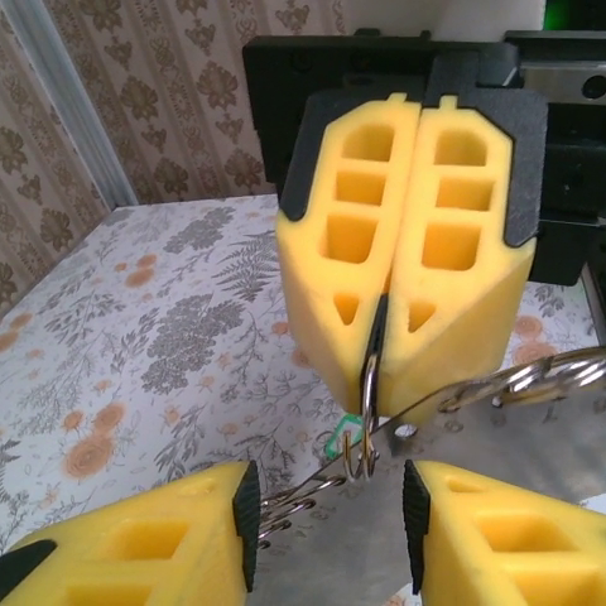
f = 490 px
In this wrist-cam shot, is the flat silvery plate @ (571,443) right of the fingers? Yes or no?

yes

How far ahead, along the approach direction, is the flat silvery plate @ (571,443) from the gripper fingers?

roughly 1.1 centimeters

